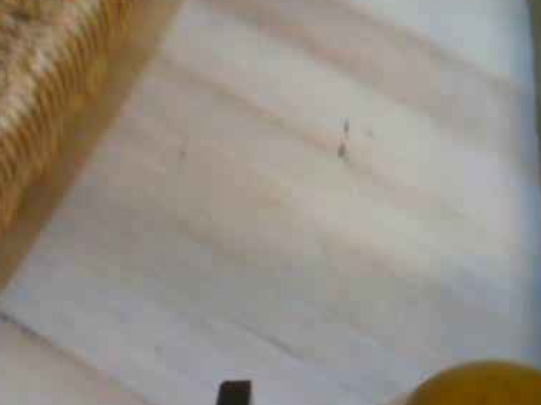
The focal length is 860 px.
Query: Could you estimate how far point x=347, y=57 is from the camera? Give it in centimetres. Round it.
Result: 28cm
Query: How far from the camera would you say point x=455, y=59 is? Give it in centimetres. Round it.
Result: 28cm
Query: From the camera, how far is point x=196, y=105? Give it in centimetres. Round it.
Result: 28cm
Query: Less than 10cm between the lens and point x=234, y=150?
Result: No
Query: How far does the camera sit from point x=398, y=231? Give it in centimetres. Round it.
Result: 26cm
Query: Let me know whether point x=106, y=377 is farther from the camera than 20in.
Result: No
